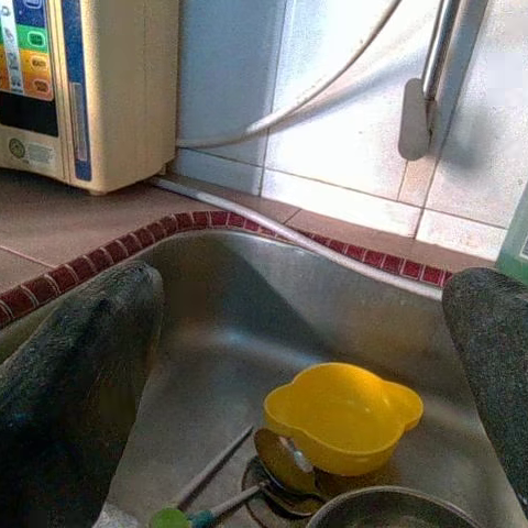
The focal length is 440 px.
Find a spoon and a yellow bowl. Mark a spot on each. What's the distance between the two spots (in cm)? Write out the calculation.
Spoon: pixel (279, 464), depth ≈ 37.8 cm
Yellow bowl: pixel (345, 417), depth ≈ 39.8 cm
Gap in the image plane ≈ 6.9 cm
Depth gap = 39.8 − 37.8 = 2.0 cm
Total distance = √(gap in the image plane² + depth gap²) = √(6.9² + 2.0²) = 7.2 cm
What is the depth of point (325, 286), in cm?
45.7
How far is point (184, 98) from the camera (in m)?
0.540
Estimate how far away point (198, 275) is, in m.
0.477
